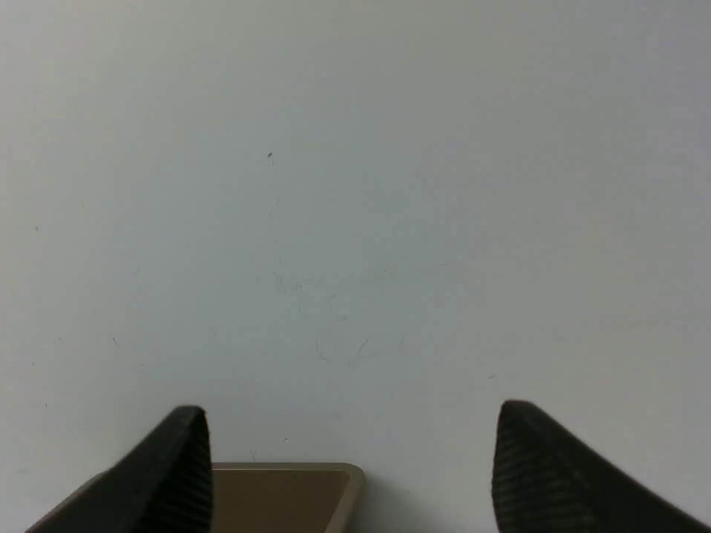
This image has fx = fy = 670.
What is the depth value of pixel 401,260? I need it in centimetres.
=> 62.8
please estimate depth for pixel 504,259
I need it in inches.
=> 23.9
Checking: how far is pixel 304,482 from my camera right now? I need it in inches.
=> 26.4
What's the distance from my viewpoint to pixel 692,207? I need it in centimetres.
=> 56.5
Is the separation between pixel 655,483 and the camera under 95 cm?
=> yes
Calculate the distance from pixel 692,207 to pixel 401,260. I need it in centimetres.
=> 24.4
